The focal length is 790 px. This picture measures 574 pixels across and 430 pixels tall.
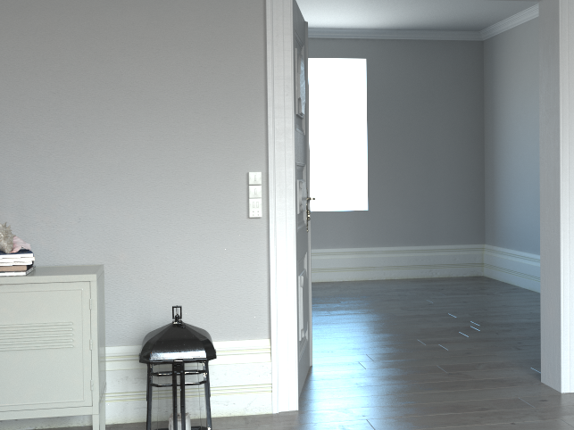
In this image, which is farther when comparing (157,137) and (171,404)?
(157,137)

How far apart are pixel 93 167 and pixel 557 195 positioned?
233cm

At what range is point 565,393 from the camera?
4.07 meters

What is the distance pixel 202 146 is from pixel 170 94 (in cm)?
29

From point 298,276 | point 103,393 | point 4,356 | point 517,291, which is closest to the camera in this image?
point 4,356

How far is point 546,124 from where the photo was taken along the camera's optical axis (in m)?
4.17

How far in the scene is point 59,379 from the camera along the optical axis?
321 cm

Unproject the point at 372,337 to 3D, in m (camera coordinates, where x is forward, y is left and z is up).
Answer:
(5.59, -0.60, -0.86)

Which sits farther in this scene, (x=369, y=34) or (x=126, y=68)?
(x=369, y=34)

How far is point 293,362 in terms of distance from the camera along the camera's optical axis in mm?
3866

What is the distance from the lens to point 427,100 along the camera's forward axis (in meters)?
8.75

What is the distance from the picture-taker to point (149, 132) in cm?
373

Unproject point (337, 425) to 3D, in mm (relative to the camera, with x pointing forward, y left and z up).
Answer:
(3621, -232, -961)

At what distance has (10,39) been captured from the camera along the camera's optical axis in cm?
362

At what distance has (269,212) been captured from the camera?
12.5ft

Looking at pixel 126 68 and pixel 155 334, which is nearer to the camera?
pixel 155 334

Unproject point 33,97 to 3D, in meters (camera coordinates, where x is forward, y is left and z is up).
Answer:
(3.64, 1.16, 0.54)

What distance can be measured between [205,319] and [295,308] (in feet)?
1.42

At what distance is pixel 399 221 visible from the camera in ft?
28.8

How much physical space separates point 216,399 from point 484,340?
7.71 ft

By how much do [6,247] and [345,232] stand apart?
18.7 ft

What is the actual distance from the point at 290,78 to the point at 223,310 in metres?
1.16

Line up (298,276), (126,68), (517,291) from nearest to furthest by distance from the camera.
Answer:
(126,68), (298,276), (517,291)
